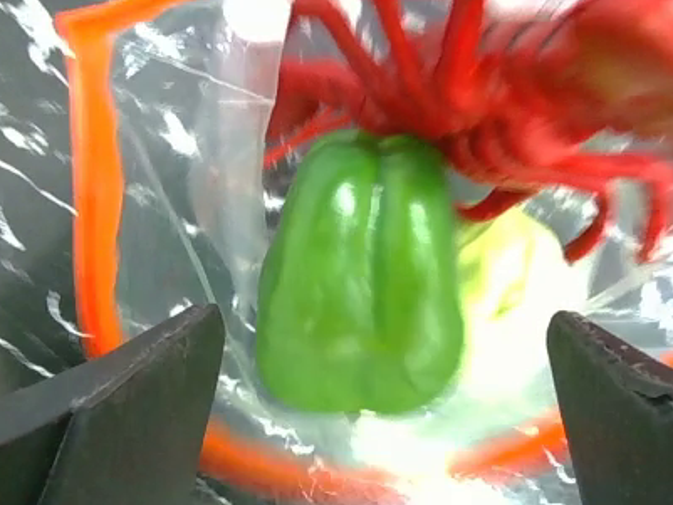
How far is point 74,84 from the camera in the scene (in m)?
0.371

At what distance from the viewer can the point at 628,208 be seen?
0.388 metres

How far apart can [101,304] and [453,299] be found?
22.1 centimetres

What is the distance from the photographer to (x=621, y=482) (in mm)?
92

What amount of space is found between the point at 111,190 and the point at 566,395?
0.295 m

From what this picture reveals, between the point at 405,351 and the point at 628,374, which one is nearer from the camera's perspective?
the point at 628,374

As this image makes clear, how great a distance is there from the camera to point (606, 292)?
37.6cm

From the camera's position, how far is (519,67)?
16.0cm

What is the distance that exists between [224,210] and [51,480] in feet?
0.955

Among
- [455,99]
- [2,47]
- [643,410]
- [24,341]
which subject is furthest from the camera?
[2,47]

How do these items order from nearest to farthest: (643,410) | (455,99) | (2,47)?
1. (643,410)
2. (455,99)
3. (2,47)

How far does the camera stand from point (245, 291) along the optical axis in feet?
1.165

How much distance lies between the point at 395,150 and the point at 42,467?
0.138 meters

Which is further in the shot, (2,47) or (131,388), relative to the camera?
(2,47)

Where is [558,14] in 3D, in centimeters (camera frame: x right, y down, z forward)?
(5.0, -5.4, 14.2)

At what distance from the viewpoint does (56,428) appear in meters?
0.081

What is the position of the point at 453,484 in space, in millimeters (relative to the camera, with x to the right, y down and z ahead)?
(63, 123, 345)

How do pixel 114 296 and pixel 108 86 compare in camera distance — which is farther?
pixel 108 86

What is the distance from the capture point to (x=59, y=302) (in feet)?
1.131

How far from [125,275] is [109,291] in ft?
0.035

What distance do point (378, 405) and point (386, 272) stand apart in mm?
40

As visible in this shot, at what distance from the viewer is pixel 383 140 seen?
0.199 meters

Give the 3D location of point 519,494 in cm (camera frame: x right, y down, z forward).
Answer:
(9.9, 13.1, 34.6)
